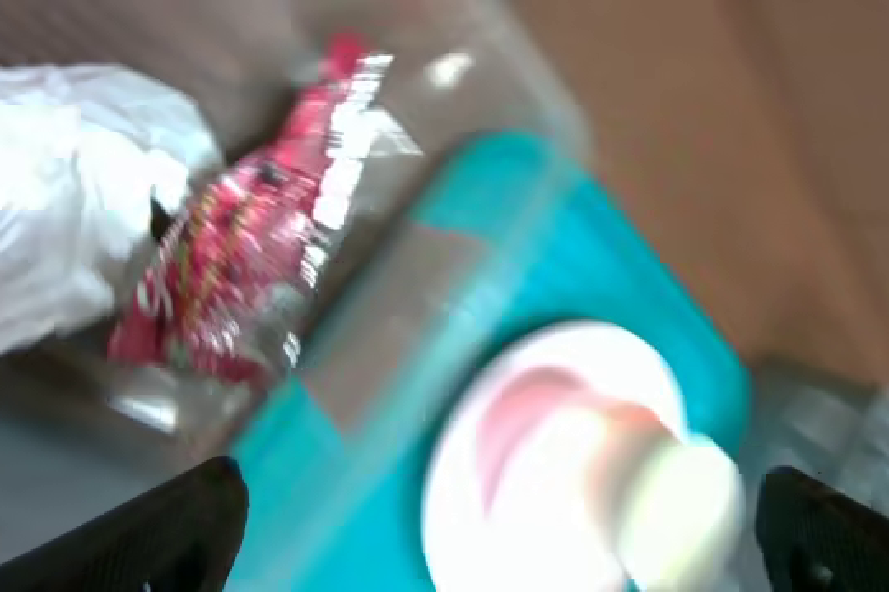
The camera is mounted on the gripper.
<question>Robot, how far forward along the gripper's axis is the white tissue at (x=41, y=181) from your fingertips? [cm] Return JSON.</question>
<answer>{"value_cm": 7.7}</answer>
<question>Robot, how far forward along the gripper's axis is the wrapper at (x=239, y=247) from your fingertips? [cm] Return JSON.</question>
<answer>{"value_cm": 11.2}</answer>
<question>Across and up/down, how far is the wrapper at (x=239, y=247) from where the TCP is pointing? [cm] Return JSON. Positive means right and up.</question>
<answer>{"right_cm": -9.6, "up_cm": 0.3}</answer>
<question>For alignment with the white tissue at (x=41, y=181), how much vertical motion in the tool frame does the gripper need? [cm] Return JSON. Count up as positive.</question>
<answer>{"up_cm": 3.6}</answer>
<question>Identify whether the white tissue at (x=41, y=181) is left or right of the gripper in the image. Return JSON.</question>
<answer>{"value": "left"}</answer>
